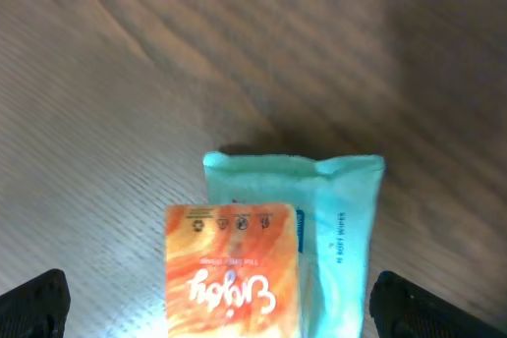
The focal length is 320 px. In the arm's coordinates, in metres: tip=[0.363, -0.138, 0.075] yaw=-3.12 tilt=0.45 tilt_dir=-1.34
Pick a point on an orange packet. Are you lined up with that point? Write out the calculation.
Orange packet: at (233, 305)
Spot straight below the gripper: (220, 268)
Error right in the picture ≈ 0.005 m
Error up in the picture ≈ -0.013 m
Picture right, in the arm's axes = (cos(yaw), sin(yaw)) = (cos(-3.12), sin(-3.12)) = (-1.000, -0.022)
Picture up, in the arm's axes = (-sin(yaw), cos(yaw)) = (0.022, -1.000)
Move = error right × picture right + error up × picture up = 0.005 × (-1.000, -0.022) + (-0.013) × (0.022, -1.000) = (-0.005, 0.013) m
New position = tip + move = (0.363, -0.138) + (-0.005, 0.013) = (0.358, -0.125) m
Distance to move = √((-0.005)² + 0.013²) = 0.014 m
Lined up (within 0.02 m)? 0.014 < 0.02, so yes
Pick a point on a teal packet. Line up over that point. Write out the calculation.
Teal packet: at (329, 187)
Spot straight below the gripper: (220, 268)
Error right in the picture ≈ 0.045 m
Error up in the picture ≈ 0.029 m
Picture right, in the arm's axes = (cos(yaw), sin(yaw)) = (cos(-3.12), sin(-3.12)) = (-1.000, -0.022)
Picture up, in the arm's axes = (-sin(yaw), cos(yaw)) = (0.022, -1.000)
Move = error right × picture right + error up × picture up = 0.045 × (-1.000, -0.022) + 0.029 × (0.022, -1.000) = (-0.044, -0.030) m
New position = tip + move = (0.363, -0.138) + (-0.044, -0.030) = (0.319, -0.168) m
Distance to move = √((-0.044)² + (-0.030)²) = 0.053 m
Lined up before moving (within 0.02 m)? 0.053 ≥ 0.02, so no
